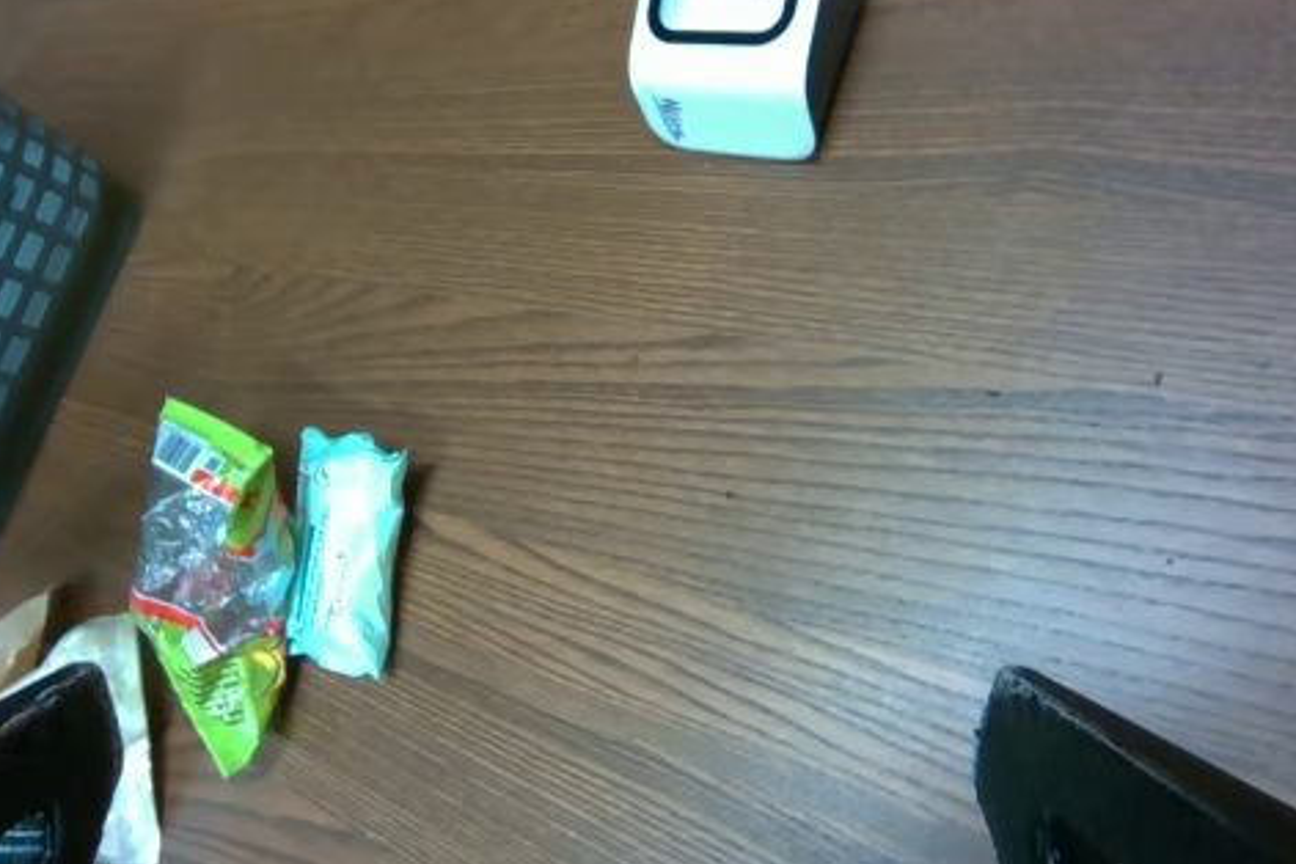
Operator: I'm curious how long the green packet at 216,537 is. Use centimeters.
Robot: 16.9
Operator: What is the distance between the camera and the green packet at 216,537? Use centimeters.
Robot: 46.6
